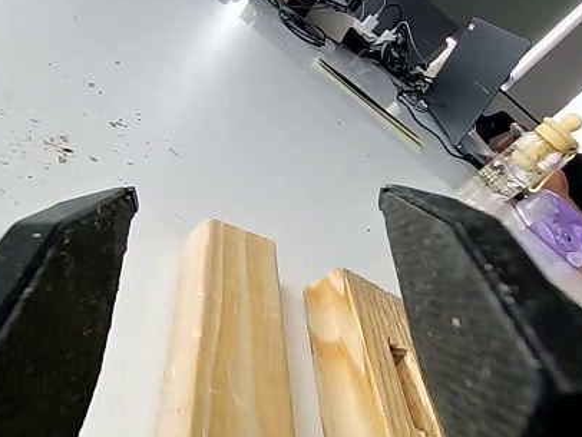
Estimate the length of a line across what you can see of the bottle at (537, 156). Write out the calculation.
Physical size ≈ 8.1 cm
Opposite edges: (522, 137), (551, 174)
Apparent size = √((551 - 522)² + (174 - 137)²) = 47 px
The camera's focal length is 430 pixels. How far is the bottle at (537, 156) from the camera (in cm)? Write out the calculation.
Depth = focal length · physical size / apparent size = 430 · 8.1 / 47 = 74.1 cm
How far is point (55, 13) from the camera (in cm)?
25.0
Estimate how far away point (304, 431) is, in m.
0.15
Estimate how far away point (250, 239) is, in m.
0.18
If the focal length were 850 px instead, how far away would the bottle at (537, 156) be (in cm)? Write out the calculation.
Depth = focal length · physical size / apparent size = 850 · 8.1 / 47 = 146.5 cm
